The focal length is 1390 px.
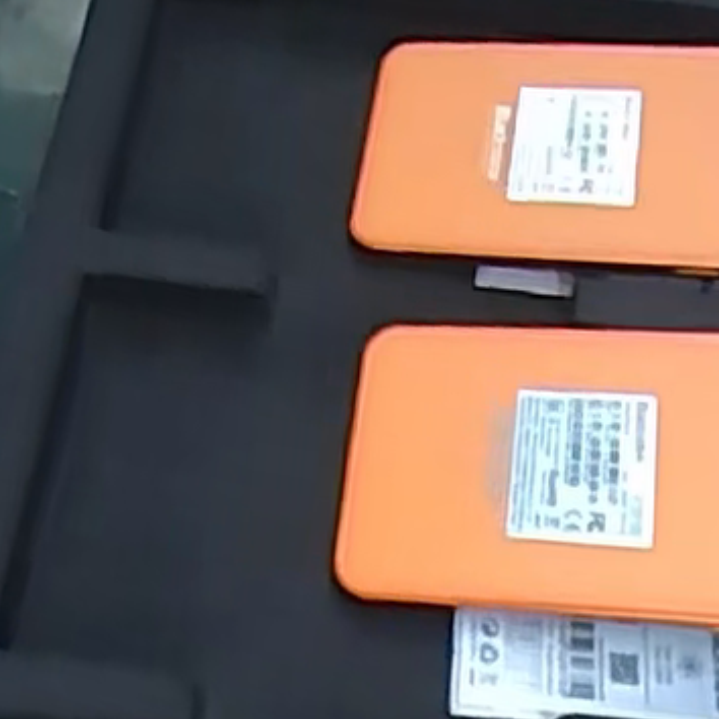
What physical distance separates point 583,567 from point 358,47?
17.7 centimetres

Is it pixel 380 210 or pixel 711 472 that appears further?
pixel 380 210

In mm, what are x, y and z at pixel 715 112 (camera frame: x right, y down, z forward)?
(103, -71, 397)

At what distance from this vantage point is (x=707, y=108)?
0.398m

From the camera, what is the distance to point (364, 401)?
0.375 metres

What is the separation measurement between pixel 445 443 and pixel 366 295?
5.2 cm

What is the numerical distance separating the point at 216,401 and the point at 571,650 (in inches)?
4.39

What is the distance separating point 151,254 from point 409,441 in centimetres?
8.6

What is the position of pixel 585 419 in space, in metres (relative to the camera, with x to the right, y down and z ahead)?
(0.058, 0.015, 0.360)

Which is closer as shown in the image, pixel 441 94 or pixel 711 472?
pixel 711 472

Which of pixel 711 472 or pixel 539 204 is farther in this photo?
pixel 539 204

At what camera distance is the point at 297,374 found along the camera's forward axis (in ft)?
1.244

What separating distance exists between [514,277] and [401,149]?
0.168 feet

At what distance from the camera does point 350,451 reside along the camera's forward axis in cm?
36.8

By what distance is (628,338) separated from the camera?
1.218 feet

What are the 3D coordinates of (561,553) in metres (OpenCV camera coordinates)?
(0.050, 0.047, 0.348)

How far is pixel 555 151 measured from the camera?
0.400 metres

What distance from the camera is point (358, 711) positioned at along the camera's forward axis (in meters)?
0.348

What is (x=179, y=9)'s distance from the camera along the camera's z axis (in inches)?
16.67

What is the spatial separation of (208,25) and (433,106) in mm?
75

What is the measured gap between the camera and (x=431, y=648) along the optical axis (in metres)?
0.355
